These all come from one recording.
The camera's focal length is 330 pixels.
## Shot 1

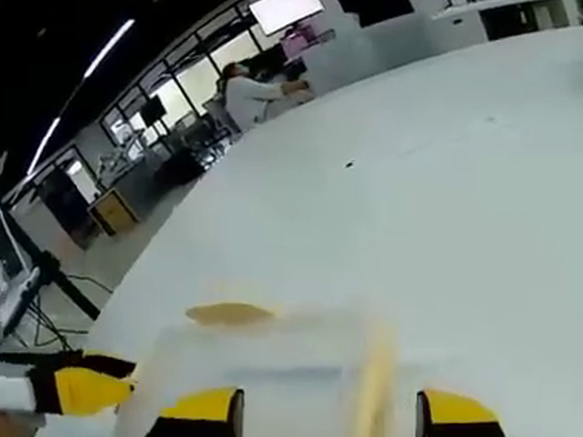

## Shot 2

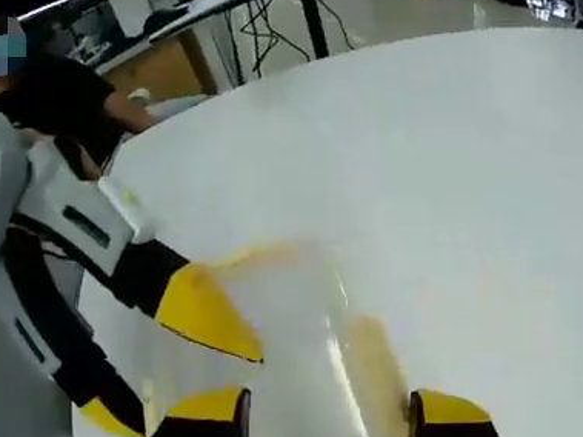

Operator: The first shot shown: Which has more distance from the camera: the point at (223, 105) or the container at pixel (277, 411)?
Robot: The point at (223, 105).
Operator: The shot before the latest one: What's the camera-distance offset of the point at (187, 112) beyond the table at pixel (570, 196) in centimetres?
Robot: 519.2 centimeters.
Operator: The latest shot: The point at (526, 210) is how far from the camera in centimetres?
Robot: 21.6 centimeters.
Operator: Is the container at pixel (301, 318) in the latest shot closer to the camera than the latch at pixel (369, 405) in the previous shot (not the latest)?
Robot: No.
